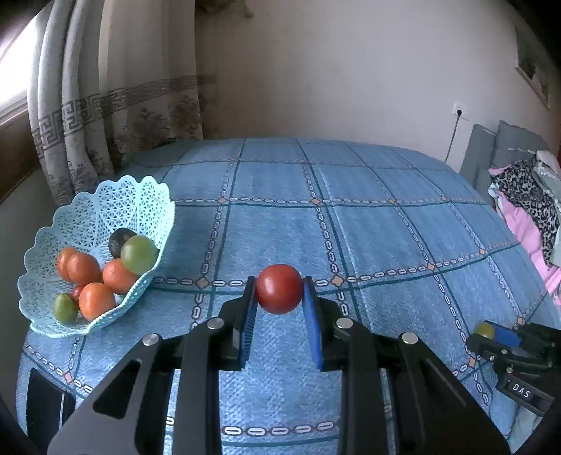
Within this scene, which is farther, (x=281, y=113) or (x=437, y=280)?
(x=281, y=113)

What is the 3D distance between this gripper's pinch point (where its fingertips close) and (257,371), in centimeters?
7.0

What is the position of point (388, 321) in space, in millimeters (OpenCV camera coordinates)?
(99, 82, 164)

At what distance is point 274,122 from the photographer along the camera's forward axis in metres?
1.03

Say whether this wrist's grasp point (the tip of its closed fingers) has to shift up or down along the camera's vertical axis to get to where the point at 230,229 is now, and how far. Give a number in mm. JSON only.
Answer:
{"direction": "up", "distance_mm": 35}

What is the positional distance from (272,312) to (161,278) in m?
0.13

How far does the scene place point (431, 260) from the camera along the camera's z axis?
0.22 meters

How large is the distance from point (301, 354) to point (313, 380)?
0.02 m

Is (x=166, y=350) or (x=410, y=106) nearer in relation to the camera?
(x=166, y=350)

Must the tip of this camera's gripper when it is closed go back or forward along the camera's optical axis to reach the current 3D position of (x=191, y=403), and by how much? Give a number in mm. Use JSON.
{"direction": "back", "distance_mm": 89}

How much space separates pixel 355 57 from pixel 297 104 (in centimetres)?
42.4

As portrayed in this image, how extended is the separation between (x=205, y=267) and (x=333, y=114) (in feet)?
3.60

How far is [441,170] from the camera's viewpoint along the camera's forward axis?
0.41 metres

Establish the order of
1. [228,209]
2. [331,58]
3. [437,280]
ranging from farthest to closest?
[331,58] → [228,209] → [437,280]

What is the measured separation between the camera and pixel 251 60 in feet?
2.66

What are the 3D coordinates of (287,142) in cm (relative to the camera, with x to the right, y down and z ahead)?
(2.2, -20.8, 48.3)

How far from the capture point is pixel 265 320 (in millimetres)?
164

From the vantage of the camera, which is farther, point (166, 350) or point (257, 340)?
point (257, 340)

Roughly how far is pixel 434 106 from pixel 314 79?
2.571ft

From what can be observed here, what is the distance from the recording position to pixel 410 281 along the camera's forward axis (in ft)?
0.64

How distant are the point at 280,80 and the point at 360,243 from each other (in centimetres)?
100.1

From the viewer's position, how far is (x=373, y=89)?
0.90m

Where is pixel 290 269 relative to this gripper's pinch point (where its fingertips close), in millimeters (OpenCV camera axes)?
(7, -14, -16)

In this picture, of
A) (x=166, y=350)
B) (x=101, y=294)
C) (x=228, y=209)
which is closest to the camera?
(x=166, y=350)

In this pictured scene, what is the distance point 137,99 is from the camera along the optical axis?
386 millimetres

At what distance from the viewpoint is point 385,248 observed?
231mm

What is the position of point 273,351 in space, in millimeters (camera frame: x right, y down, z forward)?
(-4, 92, 145)
